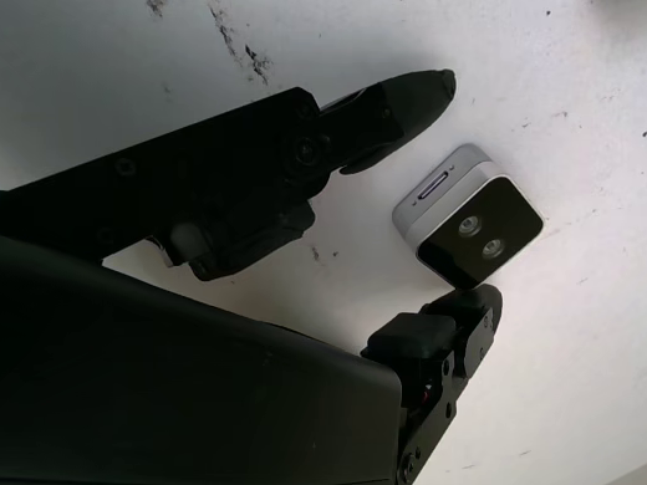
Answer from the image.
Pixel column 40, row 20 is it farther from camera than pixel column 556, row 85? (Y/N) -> N
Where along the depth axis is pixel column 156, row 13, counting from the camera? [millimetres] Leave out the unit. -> 119
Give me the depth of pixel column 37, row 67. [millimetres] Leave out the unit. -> 121
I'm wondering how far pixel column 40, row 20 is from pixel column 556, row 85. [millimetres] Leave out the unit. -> 138
